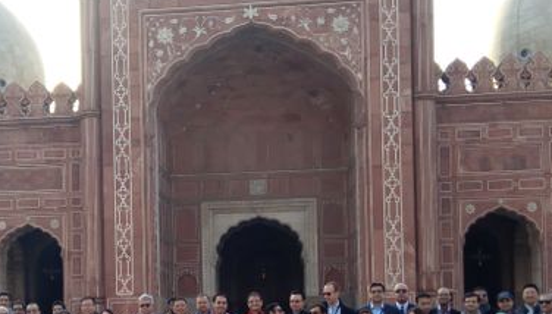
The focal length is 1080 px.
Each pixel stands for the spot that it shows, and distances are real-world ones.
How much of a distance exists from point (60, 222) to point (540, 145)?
21.1 feet

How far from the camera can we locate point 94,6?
1418 cm

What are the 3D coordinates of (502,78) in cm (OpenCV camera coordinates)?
(295, -102, 1448)

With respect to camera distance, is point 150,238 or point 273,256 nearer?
point 150,238

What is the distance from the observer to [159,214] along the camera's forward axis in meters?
14.5

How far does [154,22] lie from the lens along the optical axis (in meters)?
14.2

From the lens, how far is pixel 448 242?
14.2 m

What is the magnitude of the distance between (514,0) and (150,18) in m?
8.13

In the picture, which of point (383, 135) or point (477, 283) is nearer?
point (383, 135)

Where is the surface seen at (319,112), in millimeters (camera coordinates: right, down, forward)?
(612, -638, 15568)

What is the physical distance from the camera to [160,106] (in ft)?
48.2

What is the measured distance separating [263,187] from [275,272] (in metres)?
1.76

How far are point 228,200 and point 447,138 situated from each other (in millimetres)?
3246

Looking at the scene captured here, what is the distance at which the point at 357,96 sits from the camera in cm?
1423

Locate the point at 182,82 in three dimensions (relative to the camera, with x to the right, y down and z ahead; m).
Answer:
(-1.30, -1.03, 15.00)

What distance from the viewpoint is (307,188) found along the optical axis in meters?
15.5

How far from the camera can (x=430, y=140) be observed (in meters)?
13.9

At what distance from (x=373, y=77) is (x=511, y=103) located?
6.22ft

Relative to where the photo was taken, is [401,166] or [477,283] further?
[477,283]

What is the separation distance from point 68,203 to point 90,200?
2.32 ft

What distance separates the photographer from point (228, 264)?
16.5m
